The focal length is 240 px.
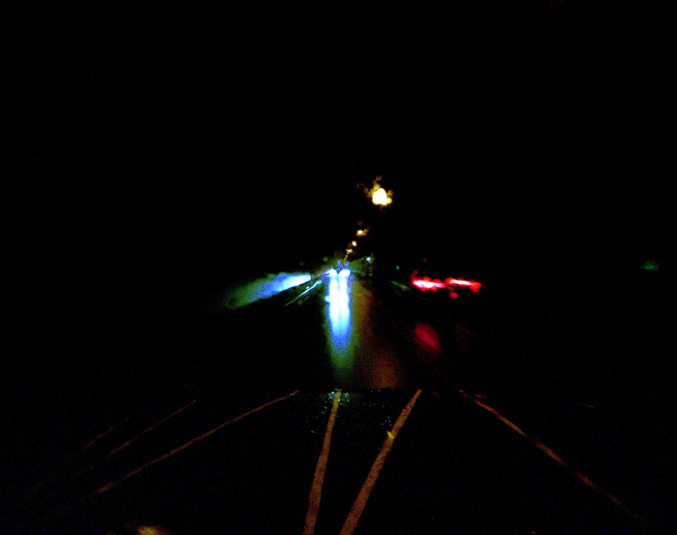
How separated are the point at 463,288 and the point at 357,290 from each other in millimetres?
11019

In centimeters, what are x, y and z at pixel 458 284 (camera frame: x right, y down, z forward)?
(308, 37, 616)

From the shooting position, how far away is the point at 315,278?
31.8 m

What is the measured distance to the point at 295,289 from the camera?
16.7 meters

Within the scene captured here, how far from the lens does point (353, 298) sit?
12802mm

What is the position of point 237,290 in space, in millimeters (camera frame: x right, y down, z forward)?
(-3540, 703, 8190)

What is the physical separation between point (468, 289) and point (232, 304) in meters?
7.05

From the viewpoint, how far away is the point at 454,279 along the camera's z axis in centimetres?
636

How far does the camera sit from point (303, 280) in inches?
883

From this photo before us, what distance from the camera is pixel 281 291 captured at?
1404cm

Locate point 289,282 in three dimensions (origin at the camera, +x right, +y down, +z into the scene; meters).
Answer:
(-3.52, 0.83, 16.53)

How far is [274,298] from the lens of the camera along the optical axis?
12185 mm

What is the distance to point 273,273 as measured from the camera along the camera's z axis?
12998 millimetres

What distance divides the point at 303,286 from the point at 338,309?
9.39 metres

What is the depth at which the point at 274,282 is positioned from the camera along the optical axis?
13019 mm
